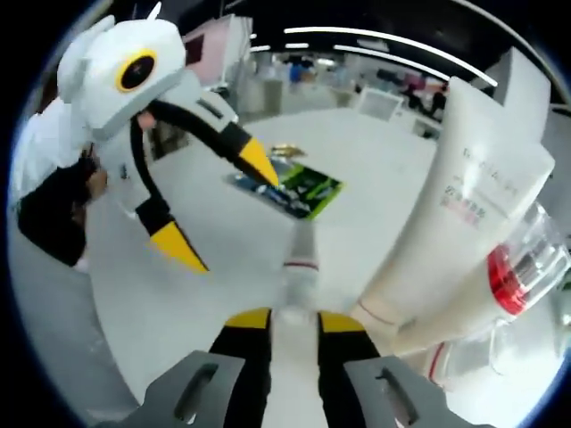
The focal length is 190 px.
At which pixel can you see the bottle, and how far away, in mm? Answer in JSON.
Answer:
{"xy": [297, 267], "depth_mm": 142}

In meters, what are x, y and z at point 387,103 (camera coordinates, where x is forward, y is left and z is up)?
(1.336, -0.827, 1.081)

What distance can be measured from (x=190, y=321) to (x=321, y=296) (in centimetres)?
12.9

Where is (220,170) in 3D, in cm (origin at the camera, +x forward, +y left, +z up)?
(31.4, 13.8, 9.3)

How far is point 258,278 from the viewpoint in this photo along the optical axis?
18.0 cm

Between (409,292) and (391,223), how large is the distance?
0.608 ft

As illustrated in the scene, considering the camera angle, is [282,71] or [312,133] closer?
[312,133]

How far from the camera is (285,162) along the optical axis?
13.54 inches

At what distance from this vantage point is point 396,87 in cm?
243.9

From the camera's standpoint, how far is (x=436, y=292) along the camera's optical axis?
81 millimetres

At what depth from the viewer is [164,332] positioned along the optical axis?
123 mm

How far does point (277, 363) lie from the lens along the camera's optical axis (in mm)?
124

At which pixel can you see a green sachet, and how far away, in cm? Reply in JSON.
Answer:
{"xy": [299, 189], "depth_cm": 28.5}

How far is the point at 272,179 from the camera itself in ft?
0.511

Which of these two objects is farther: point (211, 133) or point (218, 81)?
point (218, 81)

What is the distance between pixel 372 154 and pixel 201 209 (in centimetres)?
40.7

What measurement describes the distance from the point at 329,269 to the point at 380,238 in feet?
0.295

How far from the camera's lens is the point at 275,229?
0.228 m

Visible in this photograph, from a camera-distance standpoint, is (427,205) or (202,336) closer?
(427,205)
